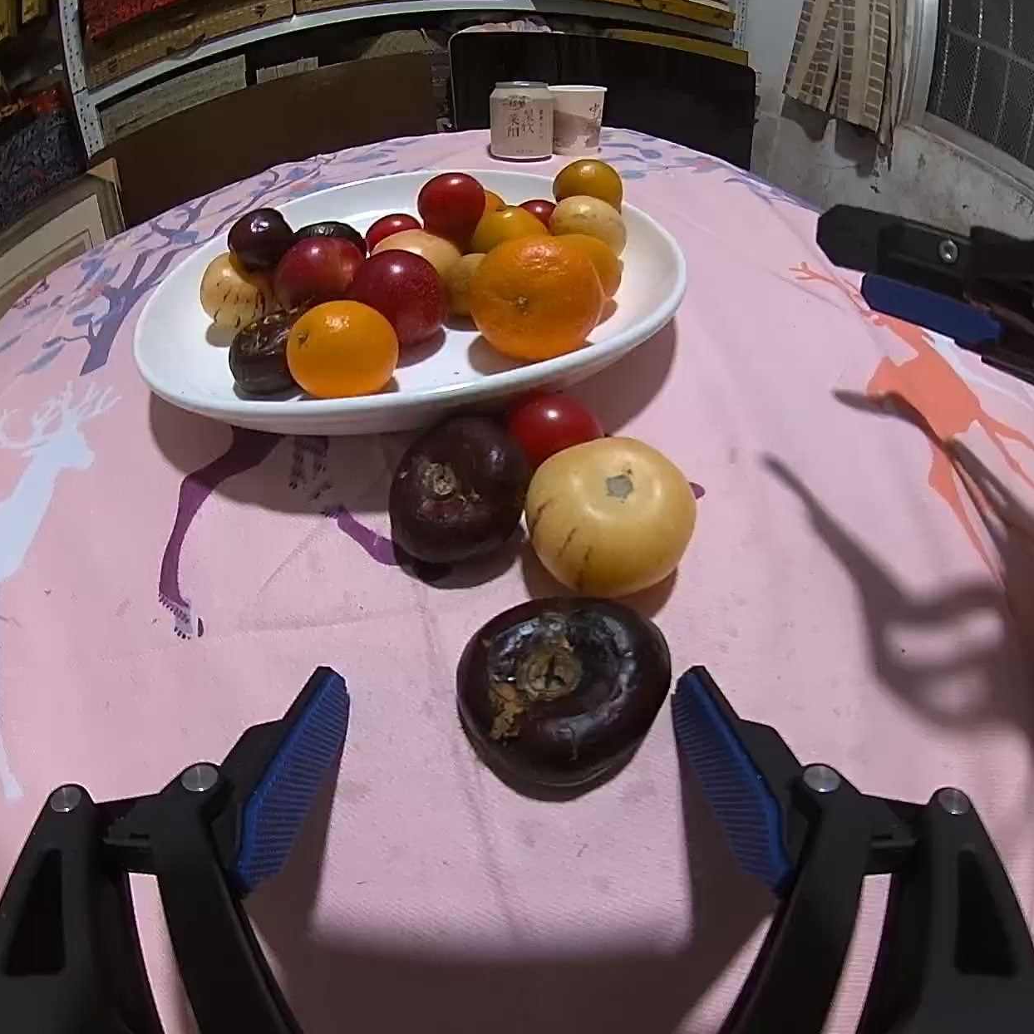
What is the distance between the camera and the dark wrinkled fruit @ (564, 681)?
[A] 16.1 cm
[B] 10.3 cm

B

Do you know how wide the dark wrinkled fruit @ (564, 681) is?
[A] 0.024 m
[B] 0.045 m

B

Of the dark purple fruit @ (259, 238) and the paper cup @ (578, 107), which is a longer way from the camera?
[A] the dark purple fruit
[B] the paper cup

B

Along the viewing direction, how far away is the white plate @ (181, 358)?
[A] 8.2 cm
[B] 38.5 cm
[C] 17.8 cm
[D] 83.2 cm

C

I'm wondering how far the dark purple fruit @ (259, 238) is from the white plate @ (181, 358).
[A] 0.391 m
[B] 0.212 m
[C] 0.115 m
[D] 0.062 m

D

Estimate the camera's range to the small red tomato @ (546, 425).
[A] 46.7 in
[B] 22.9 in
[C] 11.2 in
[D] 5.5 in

D

